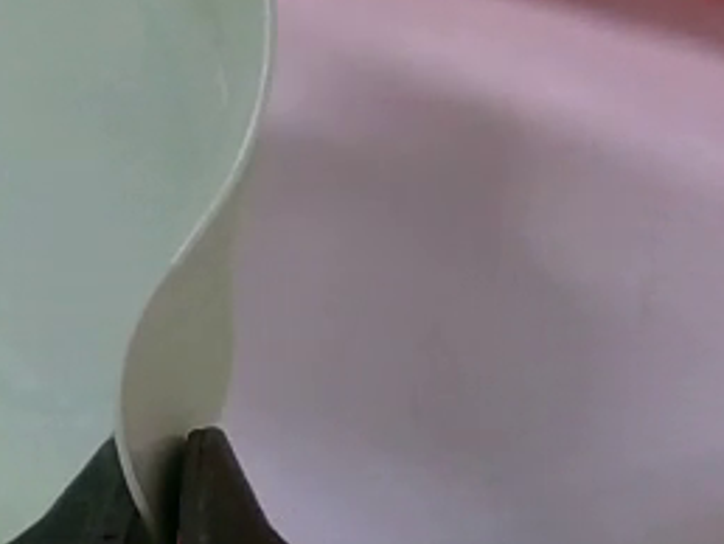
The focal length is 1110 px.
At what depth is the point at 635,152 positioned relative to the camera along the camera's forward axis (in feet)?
1.11

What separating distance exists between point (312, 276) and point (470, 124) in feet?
0.22

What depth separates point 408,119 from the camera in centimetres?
35.2

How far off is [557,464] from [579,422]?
1.4cm

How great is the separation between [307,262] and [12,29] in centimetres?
17.9

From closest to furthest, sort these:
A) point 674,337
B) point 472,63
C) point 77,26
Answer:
point 77,26 → point 674,337 → point 472,63

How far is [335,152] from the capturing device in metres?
0.36

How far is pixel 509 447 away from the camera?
33.3cm

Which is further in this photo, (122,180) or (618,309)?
(618,309)

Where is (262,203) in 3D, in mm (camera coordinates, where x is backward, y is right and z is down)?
(-359, -33, -22)

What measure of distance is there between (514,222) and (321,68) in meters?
0.08

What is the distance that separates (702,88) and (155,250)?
0.688 feet

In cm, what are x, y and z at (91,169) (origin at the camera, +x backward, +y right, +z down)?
(-18.2, -4.6, -1.7)

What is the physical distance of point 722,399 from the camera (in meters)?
0.32

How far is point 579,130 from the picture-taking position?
0.34 meters

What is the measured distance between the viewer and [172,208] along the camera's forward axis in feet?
0.58

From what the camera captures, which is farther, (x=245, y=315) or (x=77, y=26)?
(x=245, y=315)

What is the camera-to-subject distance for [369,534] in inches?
13.34

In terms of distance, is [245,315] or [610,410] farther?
[245,315]

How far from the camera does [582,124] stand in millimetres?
341

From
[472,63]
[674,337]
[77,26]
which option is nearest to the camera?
[77,26]

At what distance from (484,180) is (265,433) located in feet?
0.34

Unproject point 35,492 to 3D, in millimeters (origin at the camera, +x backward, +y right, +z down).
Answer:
(-188, -58, 39)
